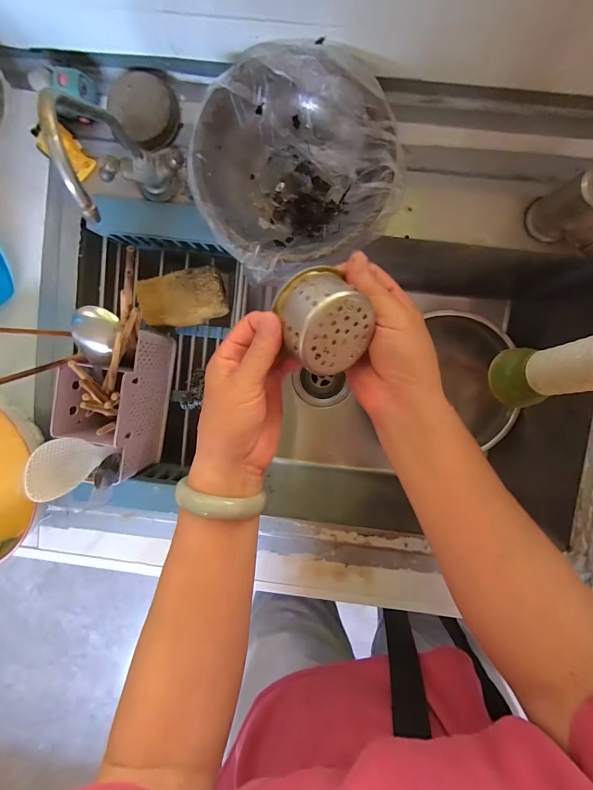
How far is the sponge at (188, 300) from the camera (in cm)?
48.1
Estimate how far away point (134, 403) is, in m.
0.419
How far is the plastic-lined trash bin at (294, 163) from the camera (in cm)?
39.4
